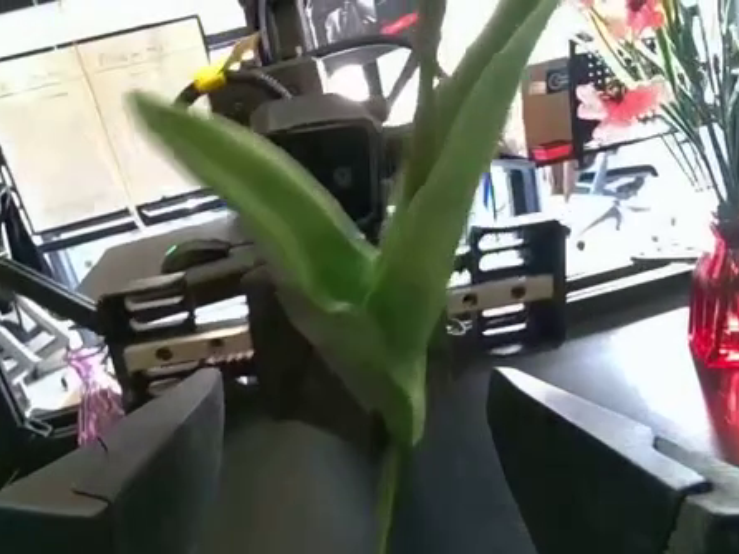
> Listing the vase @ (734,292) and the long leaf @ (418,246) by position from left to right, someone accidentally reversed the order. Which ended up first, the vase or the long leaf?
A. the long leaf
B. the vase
B. the vase
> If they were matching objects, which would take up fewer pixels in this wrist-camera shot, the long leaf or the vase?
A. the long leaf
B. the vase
B. the vase
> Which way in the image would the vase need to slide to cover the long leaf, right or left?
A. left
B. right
A. left
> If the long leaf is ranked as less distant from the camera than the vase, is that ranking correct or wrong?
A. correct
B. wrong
A. correct
